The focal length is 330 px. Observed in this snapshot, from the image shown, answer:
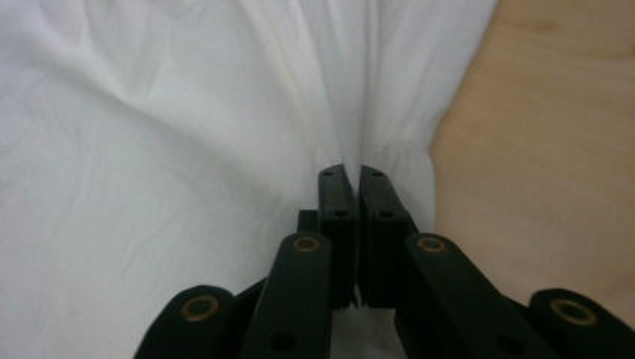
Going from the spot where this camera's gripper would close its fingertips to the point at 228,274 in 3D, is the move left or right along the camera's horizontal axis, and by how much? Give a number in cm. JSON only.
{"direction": "left", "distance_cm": 4.0}

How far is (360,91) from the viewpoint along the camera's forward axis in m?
0.127

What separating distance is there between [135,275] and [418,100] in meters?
0.131

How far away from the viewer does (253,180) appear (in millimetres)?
135

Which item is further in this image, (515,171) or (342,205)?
(515,171)

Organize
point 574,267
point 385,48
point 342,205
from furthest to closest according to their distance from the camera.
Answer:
1. point 385,48
2. point 574,267
3. point 342,205

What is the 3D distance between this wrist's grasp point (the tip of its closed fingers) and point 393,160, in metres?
0.024

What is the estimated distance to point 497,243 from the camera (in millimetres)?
118

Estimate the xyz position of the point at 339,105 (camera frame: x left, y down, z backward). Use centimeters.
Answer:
(-0.9, -2.9, -12.7)

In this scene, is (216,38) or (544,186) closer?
(544,186)

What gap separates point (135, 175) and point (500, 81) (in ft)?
0.550

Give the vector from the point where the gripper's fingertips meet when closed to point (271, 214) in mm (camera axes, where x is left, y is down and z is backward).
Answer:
(26, 7, -13)

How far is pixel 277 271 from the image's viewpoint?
6.3 cm

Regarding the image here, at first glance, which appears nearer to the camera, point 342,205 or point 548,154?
point 342,205

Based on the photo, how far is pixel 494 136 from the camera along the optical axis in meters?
0.130

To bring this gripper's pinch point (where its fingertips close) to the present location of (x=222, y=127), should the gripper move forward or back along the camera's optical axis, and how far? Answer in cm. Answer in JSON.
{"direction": "forward", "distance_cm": 3.9}

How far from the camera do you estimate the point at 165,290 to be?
0.394 ft

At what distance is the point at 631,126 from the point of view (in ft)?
0.400

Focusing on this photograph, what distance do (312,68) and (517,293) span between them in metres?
0.117

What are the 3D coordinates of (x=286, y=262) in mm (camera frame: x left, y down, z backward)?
(6, 17, -66)

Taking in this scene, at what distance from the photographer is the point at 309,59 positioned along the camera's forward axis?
14.3 centimetres

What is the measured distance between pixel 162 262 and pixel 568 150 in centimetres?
16.0

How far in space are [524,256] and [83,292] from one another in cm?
16.9

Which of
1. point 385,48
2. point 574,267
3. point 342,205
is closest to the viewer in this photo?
point 342,205

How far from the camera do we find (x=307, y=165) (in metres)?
0.129

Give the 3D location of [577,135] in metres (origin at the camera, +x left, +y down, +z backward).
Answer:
(-0.099, -0.017, -0.123)

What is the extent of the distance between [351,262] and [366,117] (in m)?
0.066
